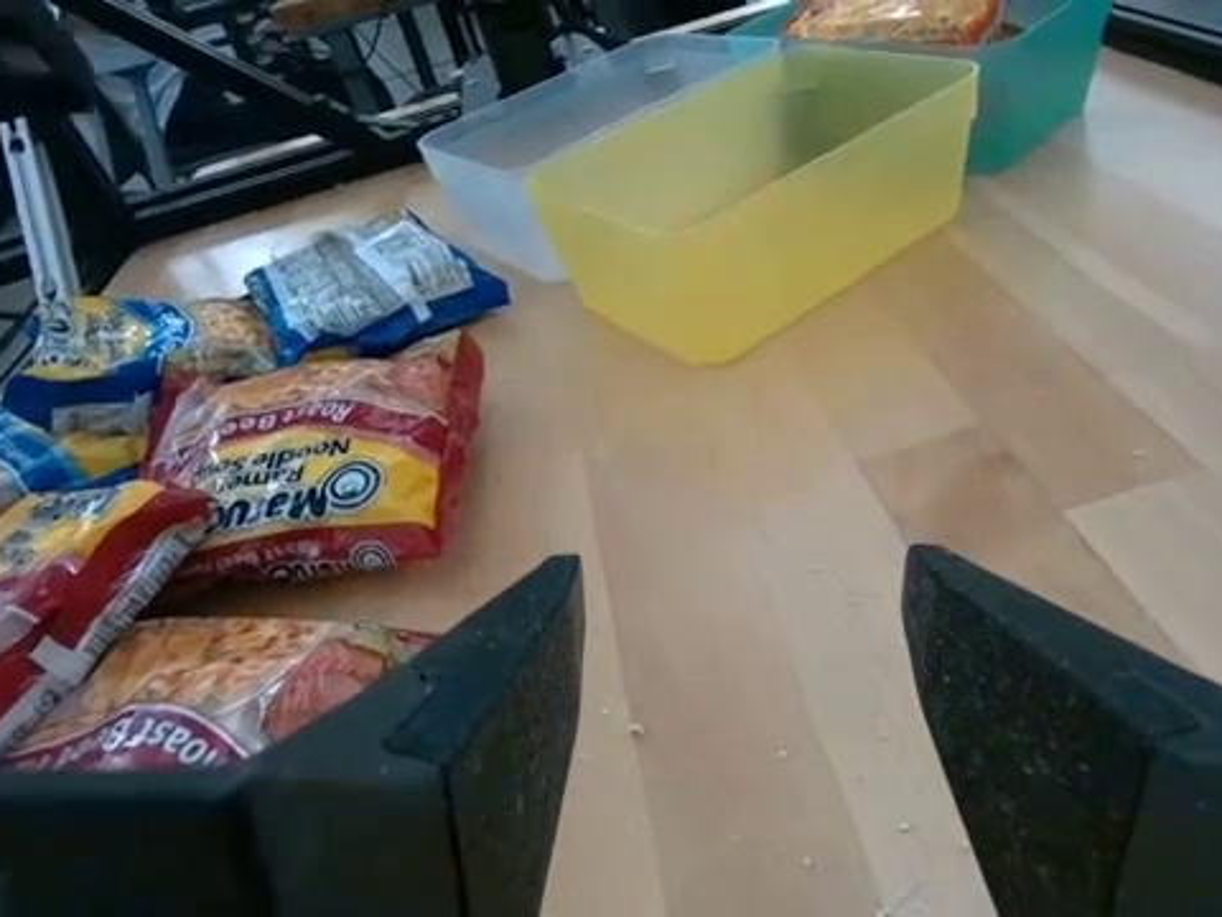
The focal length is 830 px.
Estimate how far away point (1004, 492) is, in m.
0.265
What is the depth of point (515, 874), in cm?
7.6
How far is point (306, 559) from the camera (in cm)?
28.7
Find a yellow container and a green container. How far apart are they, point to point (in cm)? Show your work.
Yellow container: pixel (780, 217), depth ≈ 32.7 cm
Green container: pixel (1039, 62), depth ≈ 41.3 cm
Difference in the image plane ≈ 17.8 cm
Depth difference = 41.3 - 32.7 = 8.6 cm
Total distance = √(difference in the image plane² + depth difference²) = √(17.8² + 8.6²) = 19.8 cm
